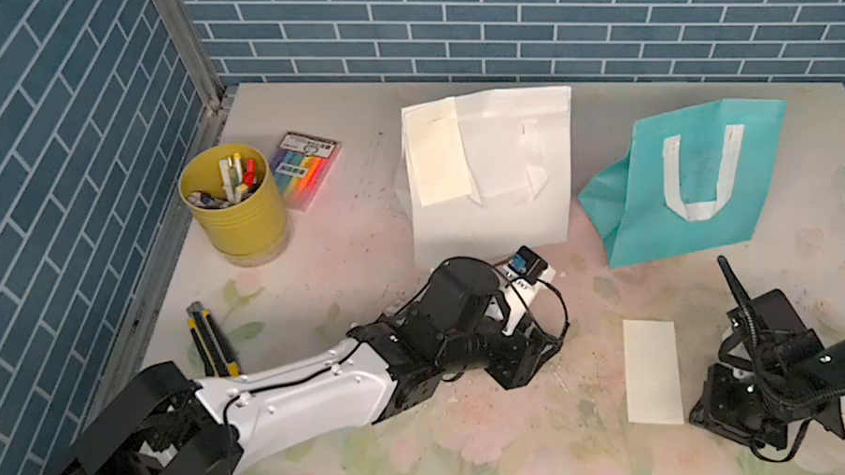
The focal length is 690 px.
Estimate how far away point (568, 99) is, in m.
0.916
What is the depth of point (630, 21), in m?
1.160
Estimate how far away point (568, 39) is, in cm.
118.3
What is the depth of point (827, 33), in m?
1.187
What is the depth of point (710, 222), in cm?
96.9
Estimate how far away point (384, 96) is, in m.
1.257
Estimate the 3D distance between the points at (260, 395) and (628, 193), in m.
0.522
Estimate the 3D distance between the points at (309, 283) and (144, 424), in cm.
54.0
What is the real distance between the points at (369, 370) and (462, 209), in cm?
35.7
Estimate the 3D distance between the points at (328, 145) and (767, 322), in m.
0.734
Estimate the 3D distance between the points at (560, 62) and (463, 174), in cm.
40.2
